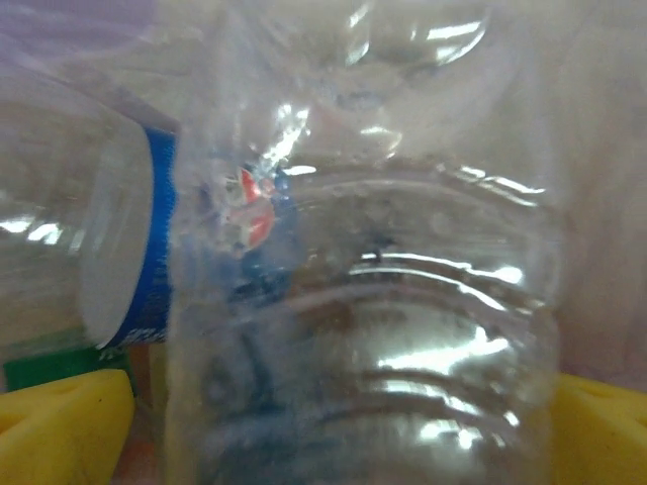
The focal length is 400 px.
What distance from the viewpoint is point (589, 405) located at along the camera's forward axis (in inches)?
2.87

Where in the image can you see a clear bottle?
(384, 303)

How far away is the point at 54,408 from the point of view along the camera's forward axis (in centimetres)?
7.1

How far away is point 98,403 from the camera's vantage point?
0.083 m

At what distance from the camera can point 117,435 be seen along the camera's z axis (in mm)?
91

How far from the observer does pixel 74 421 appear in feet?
0.246

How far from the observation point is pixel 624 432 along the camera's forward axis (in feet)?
0.210

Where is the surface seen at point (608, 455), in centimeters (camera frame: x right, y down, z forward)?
(4.9, 3.7, 6.8)

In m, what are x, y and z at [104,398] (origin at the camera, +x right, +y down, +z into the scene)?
(-0.047, 0.034, 0.085)

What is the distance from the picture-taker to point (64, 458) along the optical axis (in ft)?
0.239

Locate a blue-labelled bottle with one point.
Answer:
(152, 237)

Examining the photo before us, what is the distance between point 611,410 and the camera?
69 mm
